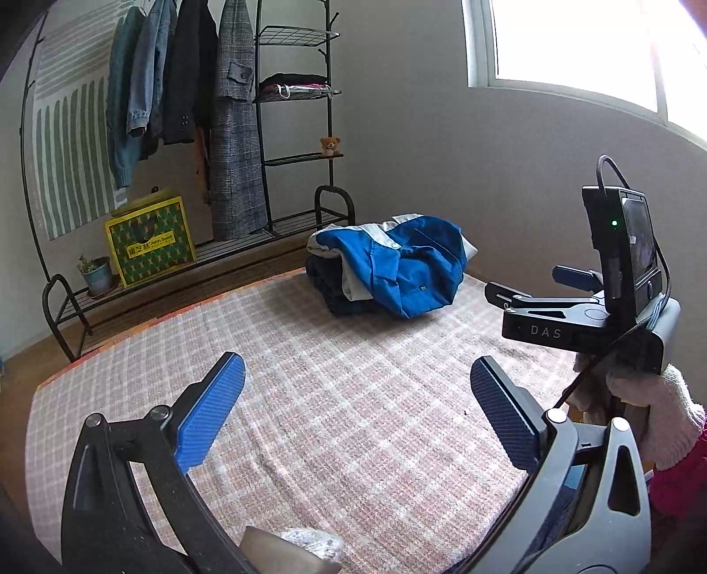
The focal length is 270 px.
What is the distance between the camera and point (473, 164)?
41.75 inches

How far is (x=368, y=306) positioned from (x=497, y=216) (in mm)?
876

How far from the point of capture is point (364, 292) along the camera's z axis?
1.564ft

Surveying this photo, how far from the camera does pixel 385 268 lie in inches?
19.45

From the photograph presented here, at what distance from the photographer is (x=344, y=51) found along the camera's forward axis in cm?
133.0

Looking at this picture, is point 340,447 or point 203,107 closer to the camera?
point 340,447

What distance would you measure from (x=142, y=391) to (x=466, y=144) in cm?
138.3

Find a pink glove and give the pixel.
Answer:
(662,411)

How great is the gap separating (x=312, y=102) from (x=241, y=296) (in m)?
1.372

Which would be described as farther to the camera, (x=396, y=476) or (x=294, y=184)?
(x=294, y=184)

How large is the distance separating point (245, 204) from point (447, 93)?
1026mm

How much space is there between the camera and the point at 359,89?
1.395 metres

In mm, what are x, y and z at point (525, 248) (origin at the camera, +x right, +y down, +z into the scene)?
(734, -136, 1003)

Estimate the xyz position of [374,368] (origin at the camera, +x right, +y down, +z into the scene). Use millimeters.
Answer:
(31, 137, 405)

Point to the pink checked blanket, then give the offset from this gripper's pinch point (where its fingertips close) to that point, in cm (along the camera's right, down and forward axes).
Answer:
(336, 398), offset (-2.5, 13.1, 22.7)

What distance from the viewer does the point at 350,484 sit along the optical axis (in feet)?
0.800

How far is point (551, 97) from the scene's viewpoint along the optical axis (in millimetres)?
656

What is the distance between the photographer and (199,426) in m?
0.070

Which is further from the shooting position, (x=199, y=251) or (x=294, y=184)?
(x=294, y=184)
